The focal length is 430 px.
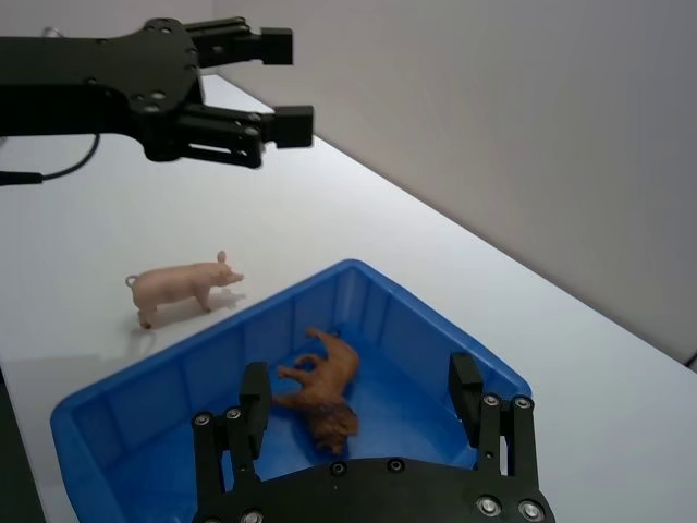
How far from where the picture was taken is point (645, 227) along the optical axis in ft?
1.363

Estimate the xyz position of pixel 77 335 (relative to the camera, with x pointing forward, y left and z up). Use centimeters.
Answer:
(35.9, 22.7, -6.1)

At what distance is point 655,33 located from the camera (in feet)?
1.186

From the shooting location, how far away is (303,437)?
30.9 cm

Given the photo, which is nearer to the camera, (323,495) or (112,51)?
(323,495)

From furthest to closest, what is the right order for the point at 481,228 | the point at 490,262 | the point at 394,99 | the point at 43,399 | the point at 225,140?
the point at 394,99 → the point at 481,228 → the point at 490,262 → the point at 43,399 → the point at 225,140

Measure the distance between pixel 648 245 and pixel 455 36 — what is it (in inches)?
12.25

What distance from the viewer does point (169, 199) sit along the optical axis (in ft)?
1.740

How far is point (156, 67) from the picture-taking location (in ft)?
0.638

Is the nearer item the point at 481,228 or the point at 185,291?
the point at 185,291

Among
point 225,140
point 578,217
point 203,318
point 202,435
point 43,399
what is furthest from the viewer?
point 578,217

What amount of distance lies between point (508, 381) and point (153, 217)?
416 mm

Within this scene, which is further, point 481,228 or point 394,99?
point 394,99

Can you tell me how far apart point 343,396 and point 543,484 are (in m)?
0.159

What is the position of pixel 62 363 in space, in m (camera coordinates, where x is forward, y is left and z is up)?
(0.338, 0.226, -0.080)

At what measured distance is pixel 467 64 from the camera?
19.69 inches

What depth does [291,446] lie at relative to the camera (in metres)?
0.303

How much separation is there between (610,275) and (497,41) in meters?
0.281

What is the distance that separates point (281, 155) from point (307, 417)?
1.472ft

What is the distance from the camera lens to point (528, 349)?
41.3cm

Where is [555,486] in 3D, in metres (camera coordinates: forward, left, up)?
(0.308, -0.152, -0.163)

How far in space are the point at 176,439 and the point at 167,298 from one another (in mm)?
119

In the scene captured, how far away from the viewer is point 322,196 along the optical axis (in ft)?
1.905
